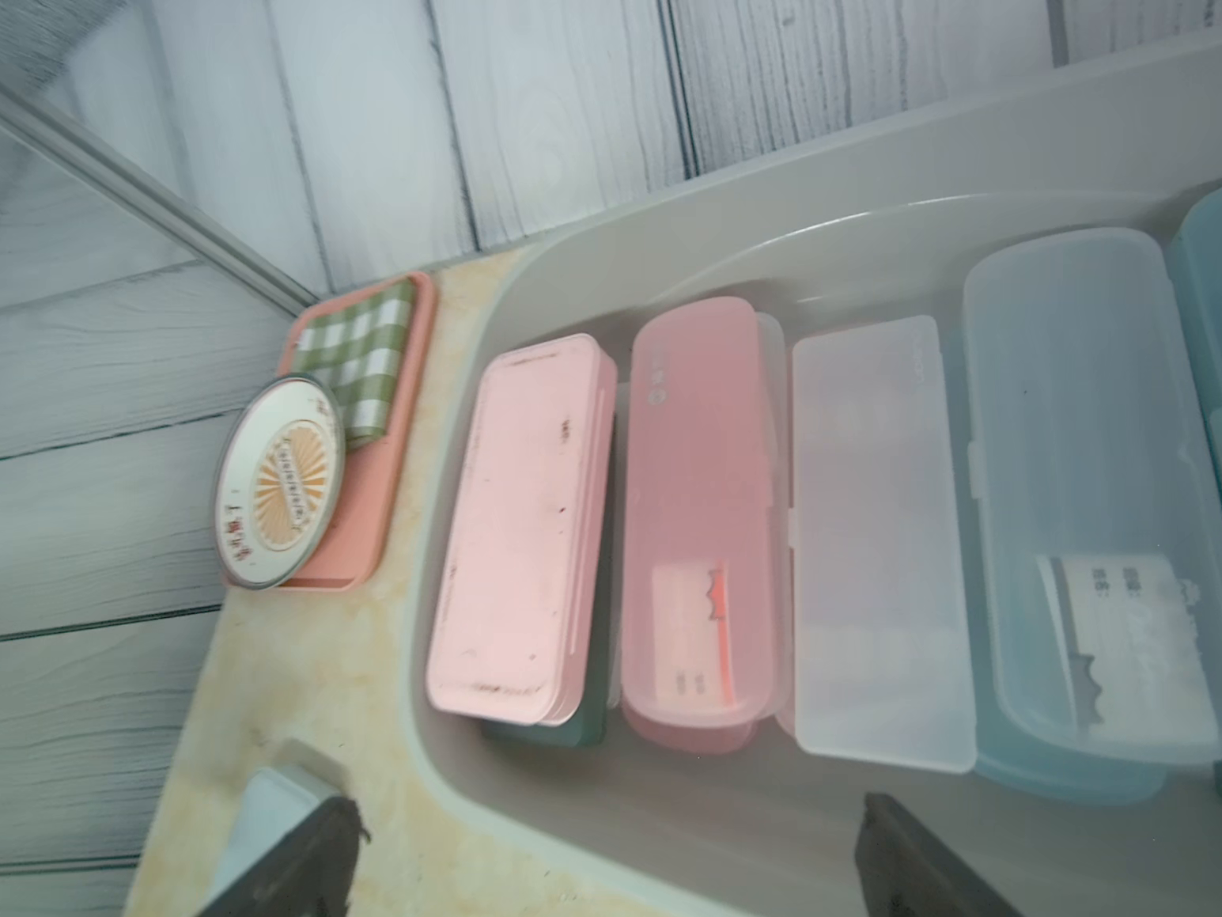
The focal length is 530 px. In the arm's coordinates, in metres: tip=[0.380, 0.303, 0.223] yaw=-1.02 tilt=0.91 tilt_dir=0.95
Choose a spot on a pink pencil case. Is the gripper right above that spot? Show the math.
Pink pencil case: at (527, 519)
Spot straight below the gripper: (783, 745)
Gap right in the picture ≈ -0.112 m
Gap up in the picture ≈ 0.099 m
Picture right, in the arm's axes = (cos(yaw), sin(yaw)) = (cos(-1.02), sin(-1.02)) = (0.523, -0.852)
Picture up, in the arm's axes = (-sin(yaw), cos(yaw)) = (0.852, 0.523)
Move = gap right · picture right + gap up · picture up = -0.112 · (0.523, -0.852) + 0.099 · (0.852, 0.523) = (0.026, 0.147) m
Target = tip + move = (0.380, 0.303) + (0.026, 0.147) = (0.406, 0.450) m
Length of the move = √(0.026² + 0.147²) = 0.149 m
Lined up (within 0.02 m)? 0.149 ≥ 0.02, so no
